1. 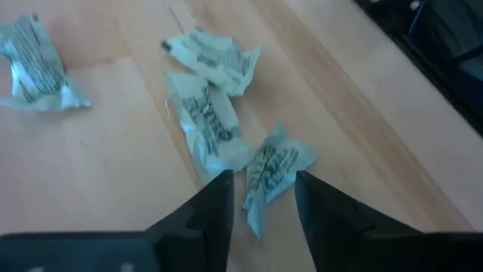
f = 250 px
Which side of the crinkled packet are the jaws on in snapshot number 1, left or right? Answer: right
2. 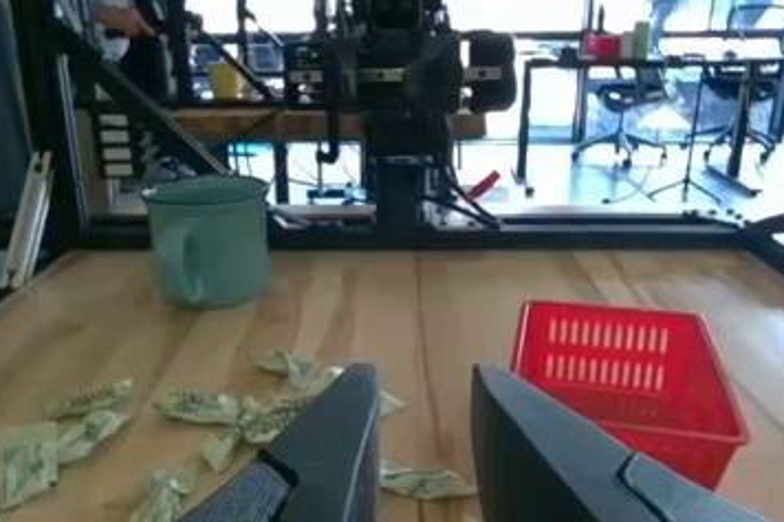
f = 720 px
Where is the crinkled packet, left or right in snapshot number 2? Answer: left
